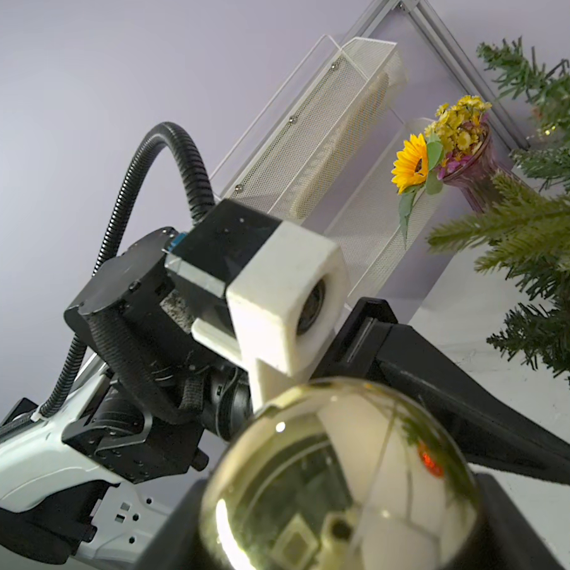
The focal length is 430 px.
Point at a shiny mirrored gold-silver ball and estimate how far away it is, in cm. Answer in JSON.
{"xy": [293, 533], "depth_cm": 6.5}
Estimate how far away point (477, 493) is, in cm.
7.5
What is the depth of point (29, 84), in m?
0.581
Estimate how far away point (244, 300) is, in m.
0.119
